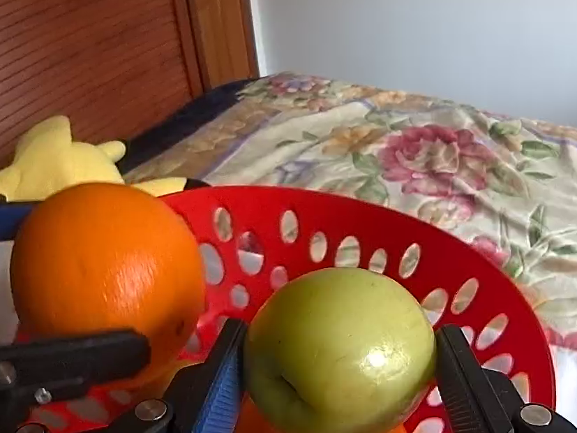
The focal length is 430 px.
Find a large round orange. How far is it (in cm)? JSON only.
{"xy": [102, 256], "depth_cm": 12.1}
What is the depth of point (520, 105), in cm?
175.5
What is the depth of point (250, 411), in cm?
16.9
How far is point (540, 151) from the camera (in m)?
0.936
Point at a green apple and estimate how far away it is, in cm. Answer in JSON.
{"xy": [339, 348], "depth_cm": 9.1}
